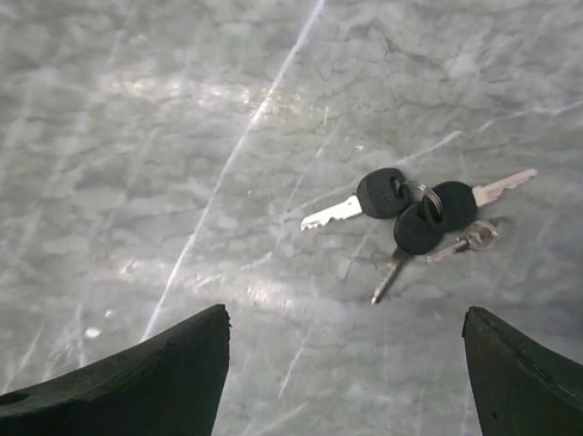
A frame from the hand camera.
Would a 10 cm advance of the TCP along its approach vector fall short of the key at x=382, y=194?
no
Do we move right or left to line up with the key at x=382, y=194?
Compared with the jaws, the key at x=382, y=194 is off to the right.
